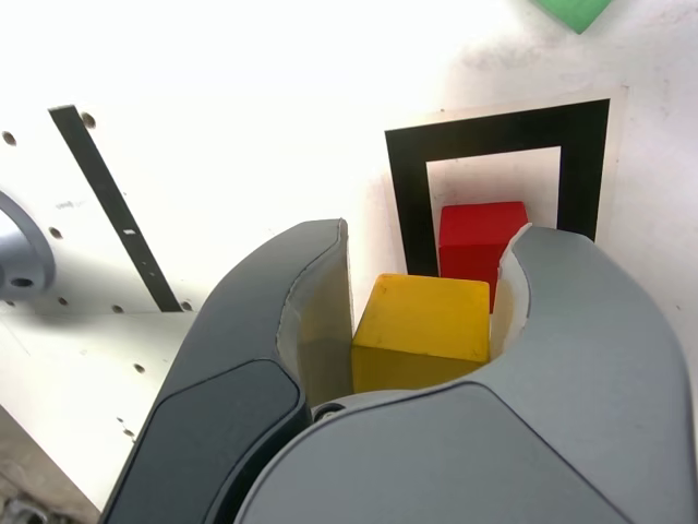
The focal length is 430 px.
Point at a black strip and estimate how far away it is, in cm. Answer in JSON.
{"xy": [67, 119], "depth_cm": 24.4}
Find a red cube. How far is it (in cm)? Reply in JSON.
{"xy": [476, 234], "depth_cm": 19.5}
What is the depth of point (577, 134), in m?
0.19
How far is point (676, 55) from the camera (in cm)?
16.6
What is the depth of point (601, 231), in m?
0.21
